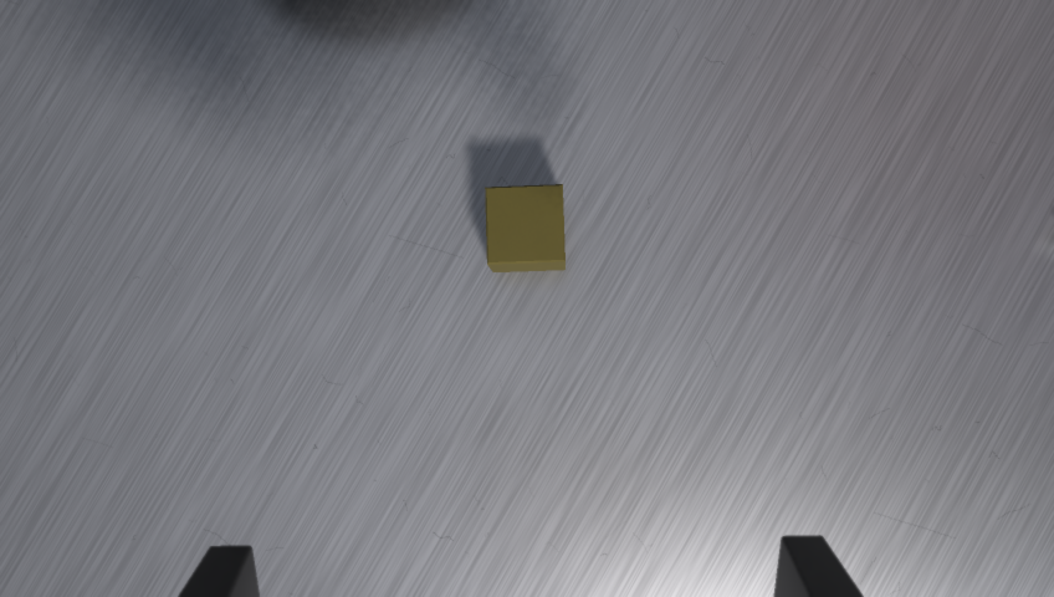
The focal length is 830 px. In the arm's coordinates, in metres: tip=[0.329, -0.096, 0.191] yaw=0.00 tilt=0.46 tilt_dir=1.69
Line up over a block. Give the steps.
Block: pixel (525, 228)
Spot straight below the gripper: (541, 469)
Gap right in the picture ≈ -0.003 m
Gap up in the picture ≈ 0.081 m
Picture right, in the arm's axes = (cos(yaw), sin(yaw)) = (cos(0.00), sin(0.00)) = (1.000, 0.000)
Picture up, in the arm's axes = (-sin(yaw), cos(yaw)) = (0.000, 1.000)
Move = gap right × picture right + gap up × picture up = -0.003 × (1.000, 0.000) + 0.081 × (0.000, 1.000) = (-0.003, 0.081) m
New position = tip + move = (0.329, -0.096) + (-0.003, 0.081) = (0.326, -0.015) m
Distance to move = √((-0.003)² + 0.081²) = 0.081 m
Lined up before the move (within 0.02 m)? 0.081 ≥ 0.02, so no
